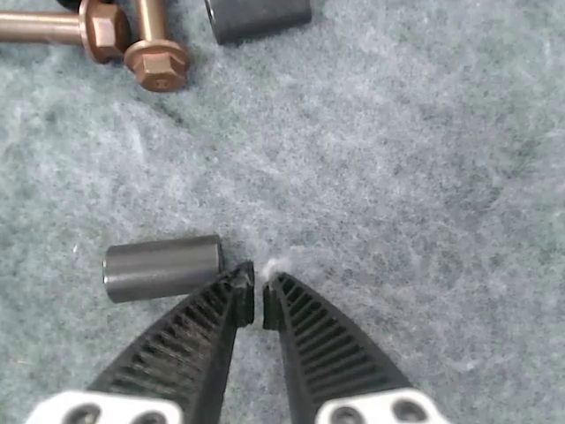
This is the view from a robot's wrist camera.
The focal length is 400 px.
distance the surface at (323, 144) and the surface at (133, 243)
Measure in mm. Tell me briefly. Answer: About 77 millimeters, straight-line.
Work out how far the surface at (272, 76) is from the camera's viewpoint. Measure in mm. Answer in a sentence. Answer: The surface at (272, 76) sits about 149 millimeters away.
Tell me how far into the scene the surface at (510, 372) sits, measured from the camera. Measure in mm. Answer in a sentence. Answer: The depth is 143 millimeters.
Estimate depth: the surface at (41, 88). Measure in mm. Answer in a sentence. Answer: That's 142 millimeters.
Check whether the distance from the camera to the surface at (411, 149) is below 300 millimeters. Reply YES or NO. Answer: YES.
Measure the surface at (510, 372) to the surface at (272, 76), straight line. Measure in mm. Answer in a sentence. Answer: The distance is about 139 millimeters.
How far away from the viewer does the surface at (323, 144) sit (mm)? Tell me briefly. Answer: 148 millimeters.
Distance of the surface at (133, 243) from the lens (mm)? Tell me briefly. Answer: Somewhere near 139 millimeters.
